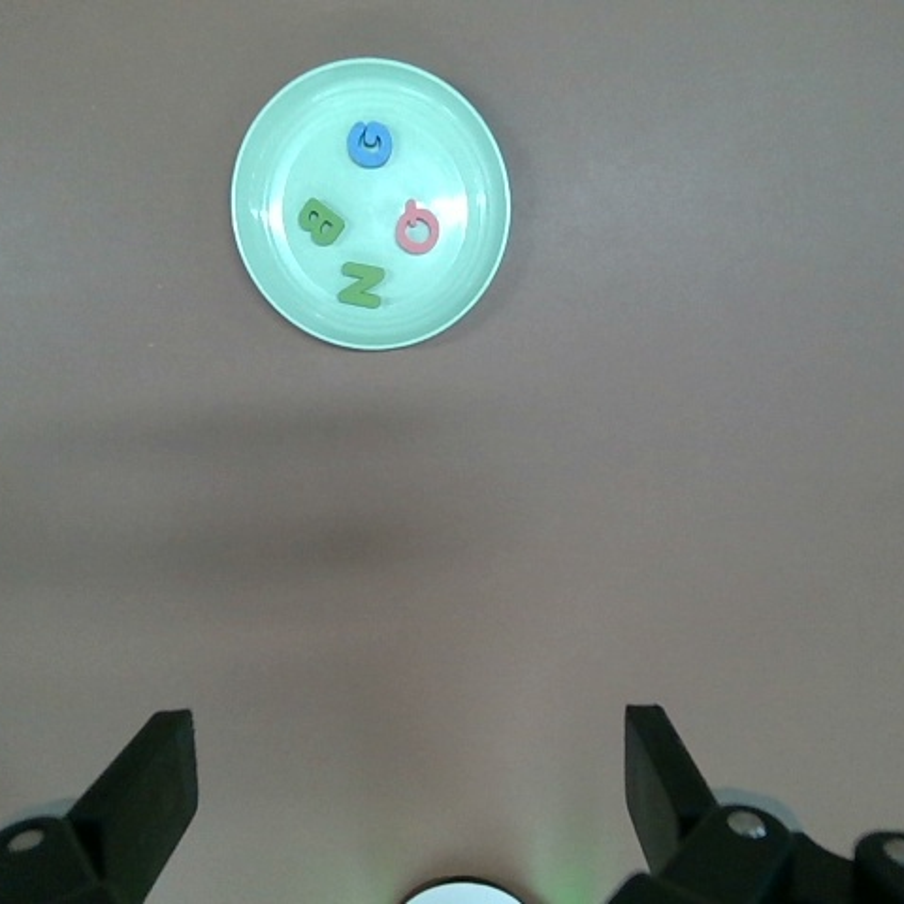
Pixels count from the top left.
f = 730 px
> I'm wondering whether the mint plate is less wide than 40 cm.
Yes.
